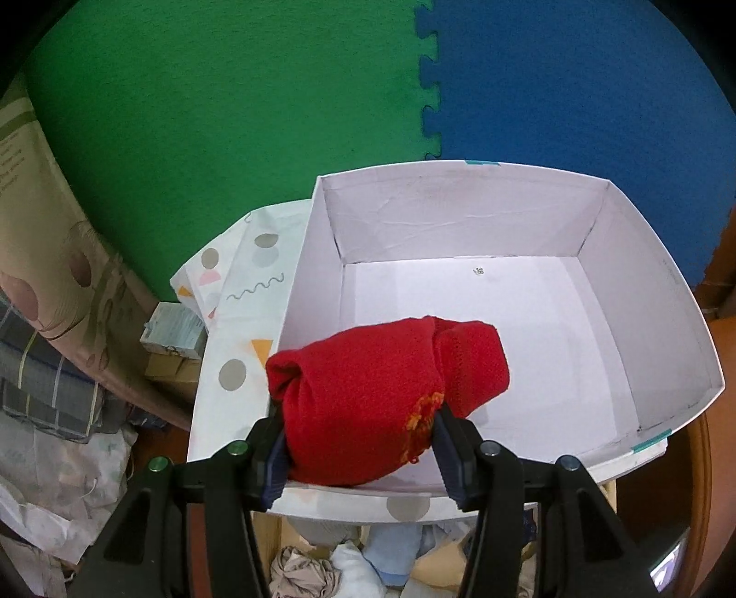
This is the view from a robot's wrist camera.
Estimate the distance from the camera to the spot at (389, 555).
21.5 cm
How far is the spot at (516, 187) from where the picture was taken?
21.5 cm
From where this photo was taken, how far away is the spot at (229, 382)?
24.5 cm
